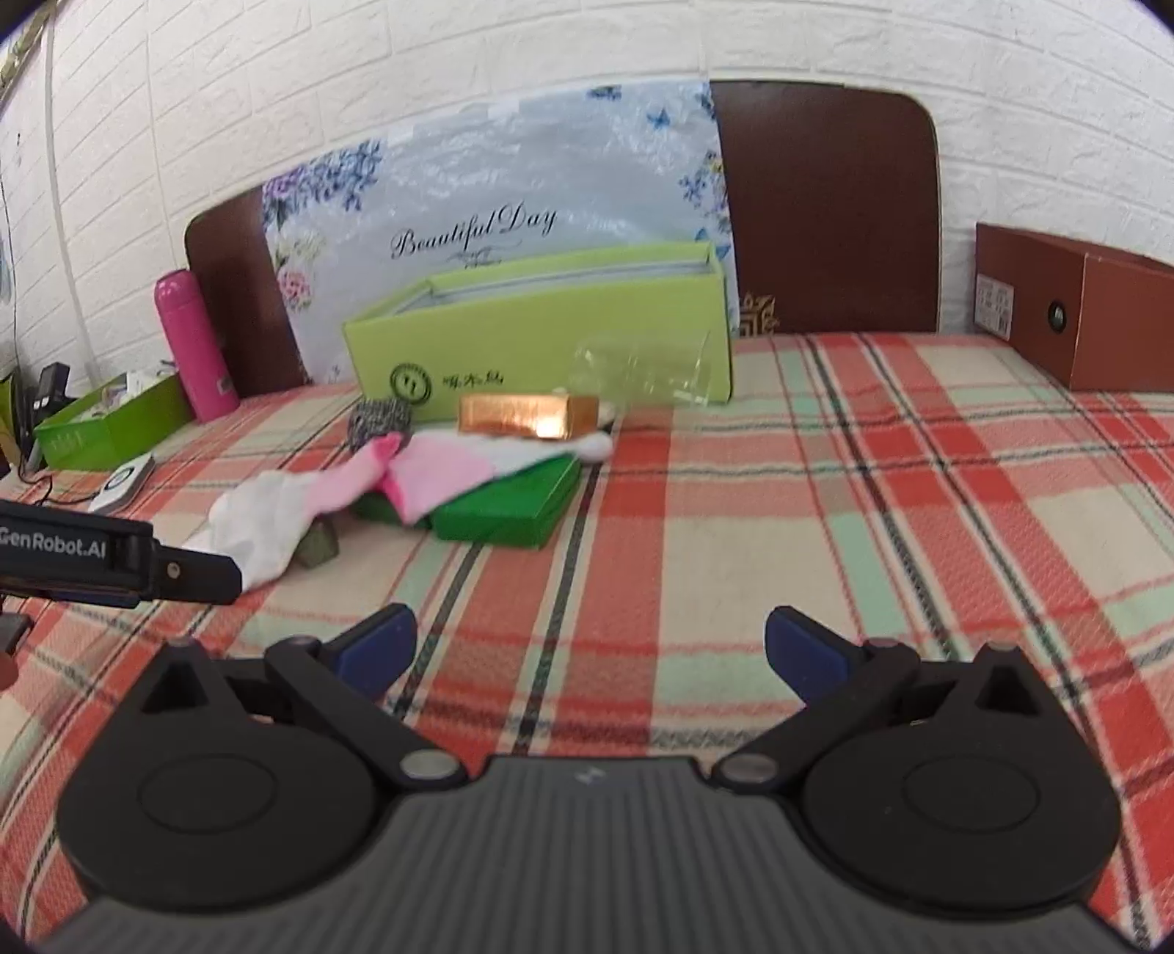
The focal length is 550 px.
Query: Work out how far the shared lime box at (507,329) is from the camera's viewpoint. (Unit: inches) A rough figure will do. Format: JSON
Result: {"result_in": 14}
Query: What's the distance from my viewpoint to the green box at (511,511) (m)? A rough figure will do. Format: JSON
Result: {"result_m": 0.26}
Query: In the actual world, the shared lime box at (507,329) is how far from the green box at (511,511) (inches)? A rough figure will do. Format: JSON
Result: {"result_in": 6}
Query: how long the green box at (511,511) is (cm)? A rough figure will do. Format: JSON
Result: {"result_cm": 7}
